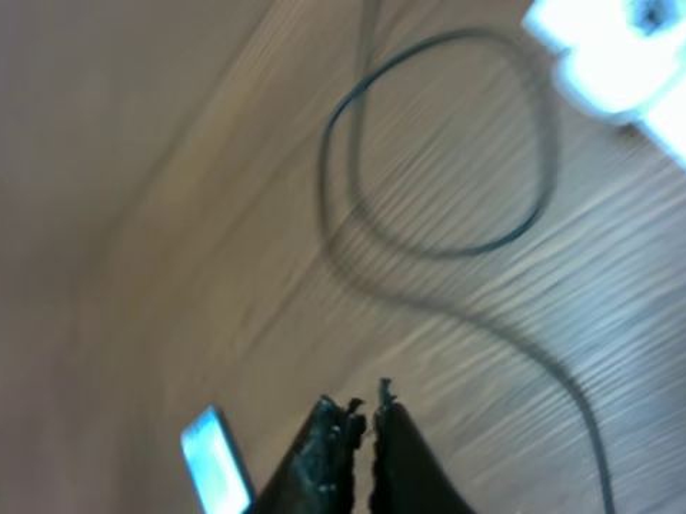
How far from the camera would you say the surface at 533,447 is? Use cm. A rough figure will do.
30 cm.
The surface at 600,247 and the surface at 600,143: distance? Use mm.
68 mm.
